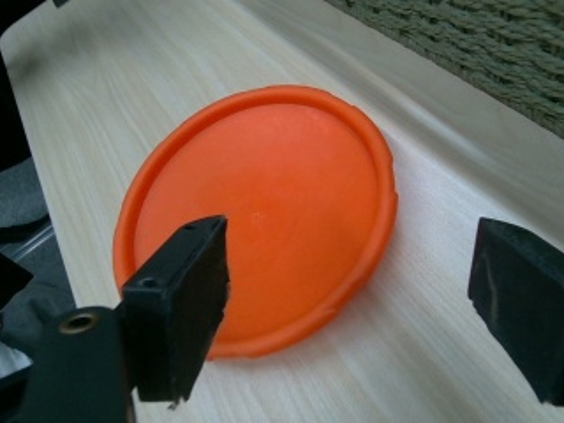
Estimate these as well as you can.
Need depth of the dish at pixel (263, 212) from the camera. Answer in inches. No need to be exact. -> Approximately 8 inches.
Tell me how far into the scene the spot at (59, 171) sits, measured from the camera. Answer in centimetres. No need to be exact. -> About 30 centimetres.
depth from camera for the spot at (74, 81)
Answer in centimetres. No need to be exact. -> Approximately 36 centimetres.
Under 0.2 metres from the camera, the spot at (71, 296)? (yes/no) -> No
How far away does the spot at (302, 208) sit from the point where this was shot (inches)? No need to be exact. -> I'd estimate 8 inches.
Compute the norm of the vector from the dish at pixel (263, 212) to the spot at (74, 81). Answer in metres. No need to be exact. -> It comes to 0.26 metres.
